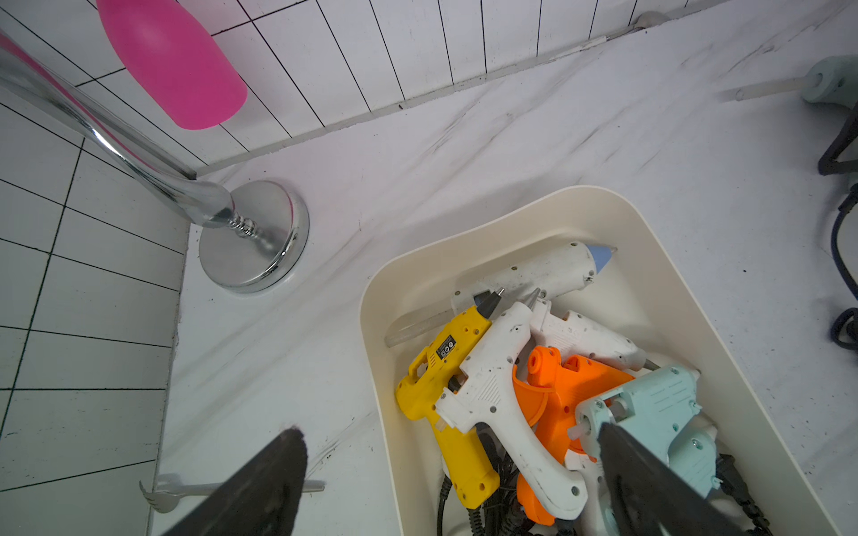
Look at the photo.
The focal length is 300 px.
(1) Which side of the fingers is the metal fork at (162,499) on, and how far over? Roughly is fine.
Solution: 0.29 m left
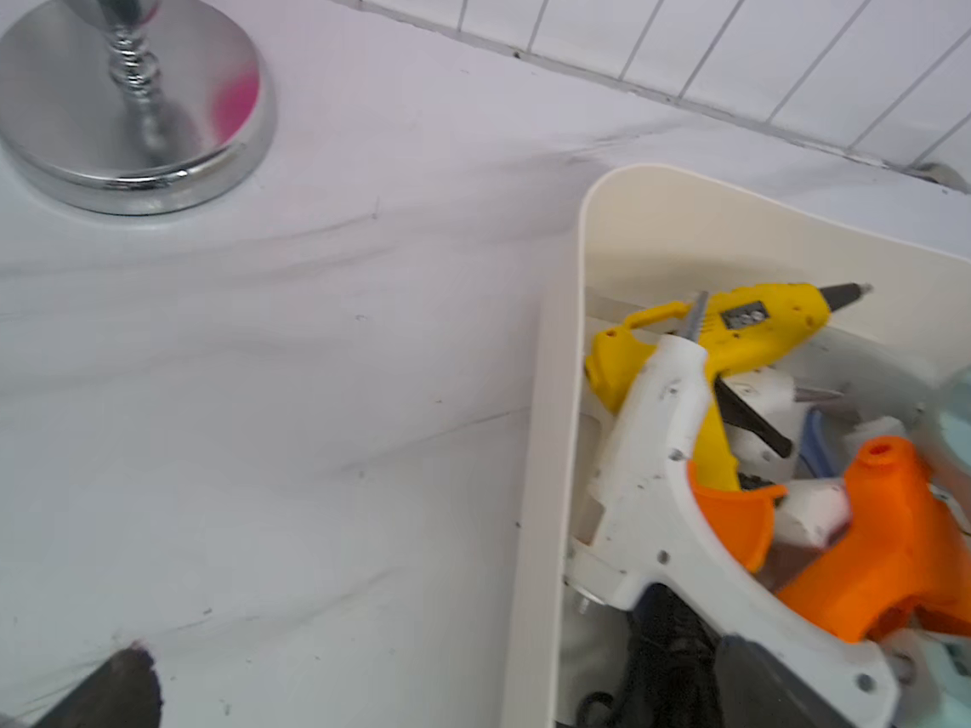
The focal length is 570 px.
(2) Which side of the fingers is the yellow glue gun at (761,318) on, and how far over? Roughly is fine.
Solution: 0.15 m right
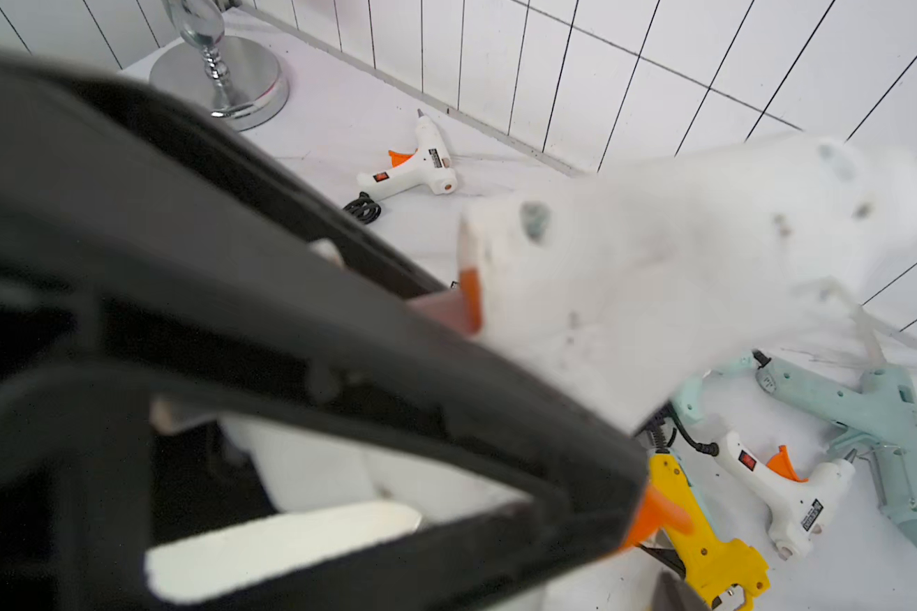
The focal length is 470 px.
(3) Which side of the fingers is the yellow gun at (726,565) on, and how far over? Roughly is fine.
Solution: 0.15 m right
